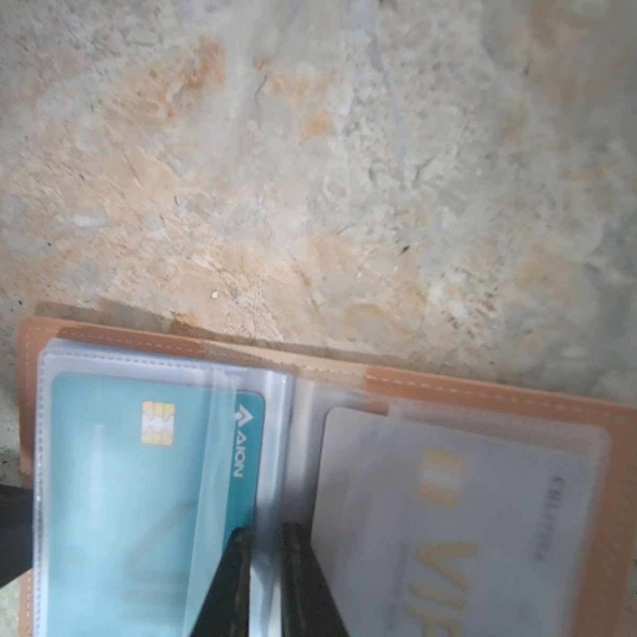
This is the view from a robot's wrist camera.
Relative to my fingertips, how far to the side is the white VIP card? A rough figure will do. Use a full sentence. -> The lateral offset of the white VIP card from the gripper fingertips is 5 cm right.
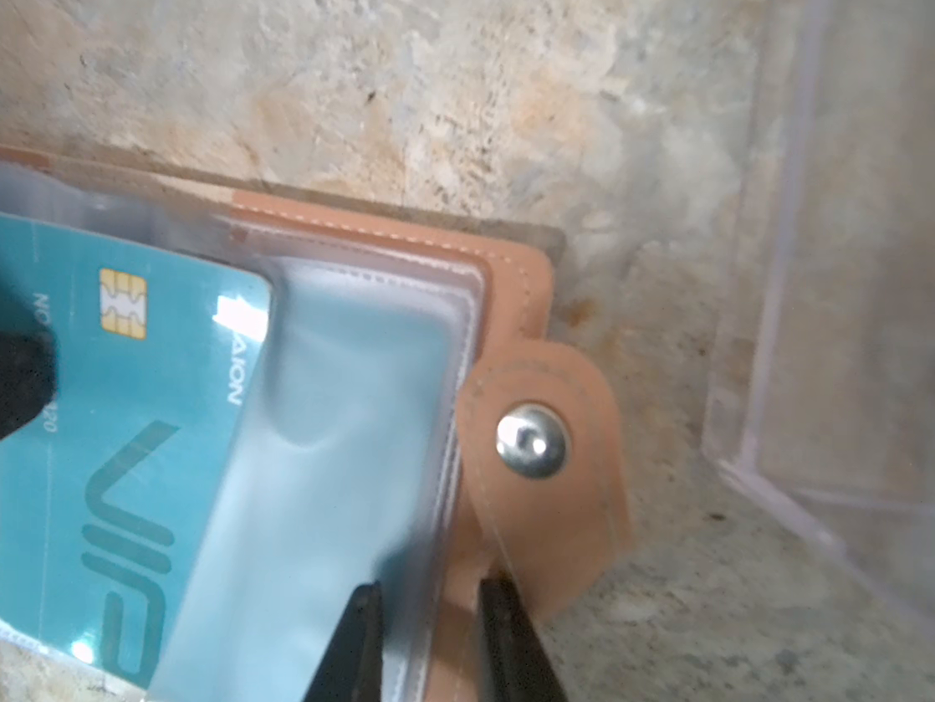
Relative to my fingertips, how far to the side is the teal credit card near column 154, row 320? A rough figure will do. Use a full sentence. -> The lateral offset of the teal credit card from the gripper fingertips is 5 cm left.
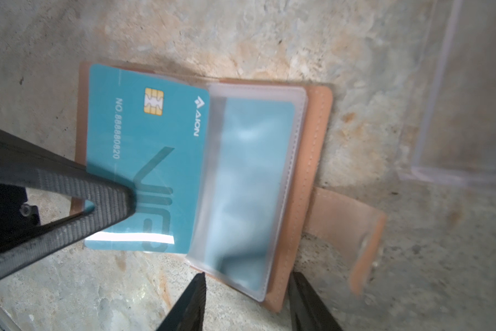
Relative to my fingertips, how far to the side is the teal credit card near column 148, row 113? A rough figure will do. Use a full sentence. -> The lateral offset of the teal credit card from the gripper fingertips is 5 cm left.
